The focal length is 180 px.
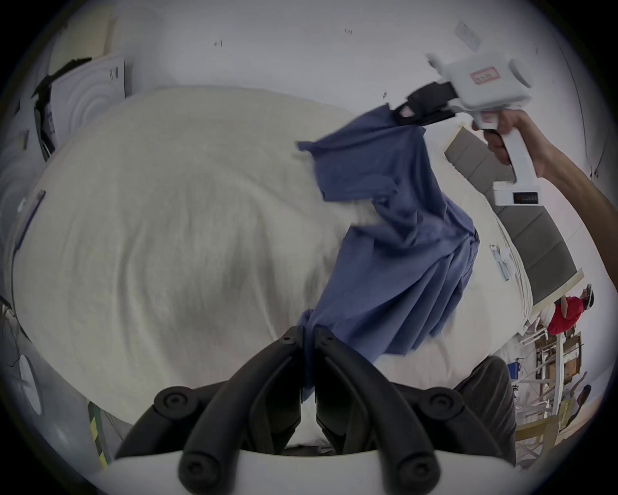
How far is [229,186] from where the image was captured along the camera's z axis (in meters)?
0.230

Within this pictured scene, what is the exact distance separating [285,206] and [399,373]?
0.255m

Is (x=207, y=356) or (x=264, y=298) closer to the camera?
(x=207, y=356)

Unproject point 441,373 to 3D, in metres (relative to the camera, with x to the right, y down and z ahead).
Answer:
(0.187, 0.177, 0.175)

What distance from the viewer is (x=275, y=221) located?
222 mm

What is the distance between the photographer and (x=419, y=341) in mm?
188

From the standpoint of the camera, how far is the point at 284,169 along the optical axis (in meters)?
0.282

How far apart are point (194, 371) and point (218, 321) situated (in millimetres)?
54

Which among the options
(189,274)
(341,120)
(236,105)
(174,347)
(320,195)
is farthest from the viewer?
(341,120)

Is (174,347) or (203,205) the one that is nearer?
(174,347)

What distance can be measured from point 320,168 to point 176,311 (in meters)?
0.279

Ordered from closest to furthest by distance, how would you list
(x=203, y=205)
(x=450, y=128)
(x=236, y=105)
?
(x=203, y=205) < (x=236, y=105) < (x=450, y=128)

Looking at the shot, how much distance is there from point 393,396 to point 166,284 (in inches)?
7.83

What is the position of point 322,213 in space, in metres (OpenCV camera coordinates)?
(0.018, -0.048, 0.252)

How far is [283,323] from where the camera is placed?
16.4cm

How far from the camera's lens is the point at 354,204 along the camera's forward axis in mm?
285

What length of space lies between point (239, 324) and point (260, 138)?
0.339 meters

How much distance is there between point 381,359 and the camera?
17.0cm

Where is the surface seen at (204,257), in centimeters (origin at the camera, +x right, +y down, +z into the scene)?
(-11.0, 1.0, 17.2)

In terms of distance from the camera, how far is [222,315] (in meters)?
0.151

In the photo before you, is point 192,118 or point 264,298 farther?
point 192,118

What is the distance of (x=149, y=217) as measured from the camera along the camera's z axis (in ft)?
0.557

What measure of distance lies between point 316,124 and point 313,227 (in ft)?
1.264
